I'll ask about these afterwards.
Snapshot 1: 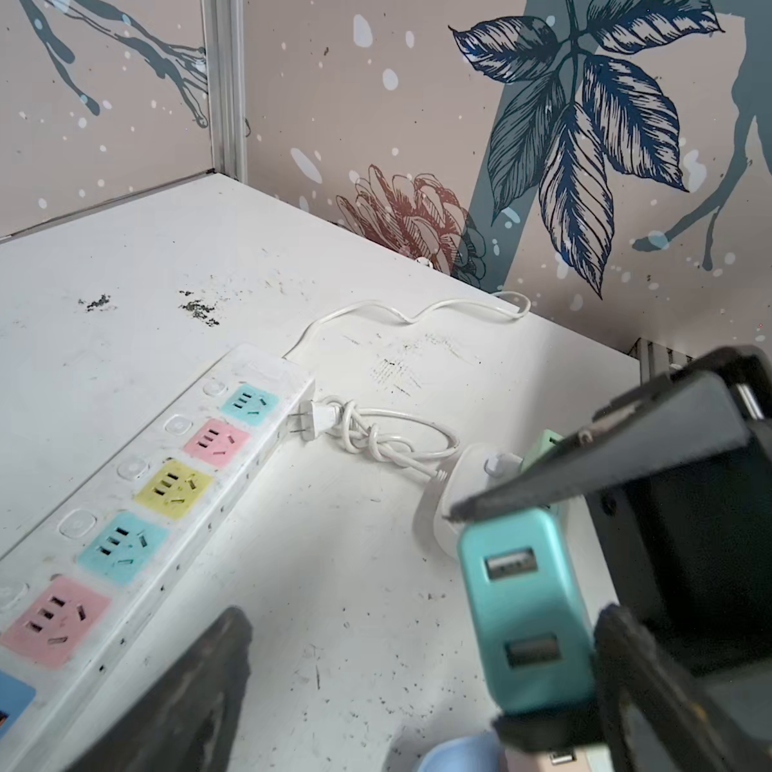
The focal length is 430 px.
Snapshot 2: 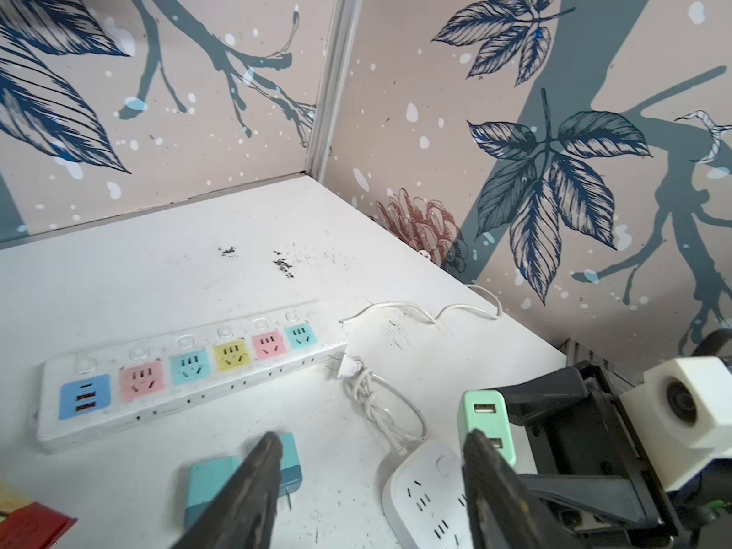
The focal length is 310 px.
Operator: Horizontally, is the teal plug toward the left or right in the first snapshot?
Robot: Right.
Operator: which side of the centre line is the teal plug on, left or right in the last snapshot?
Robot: Right.
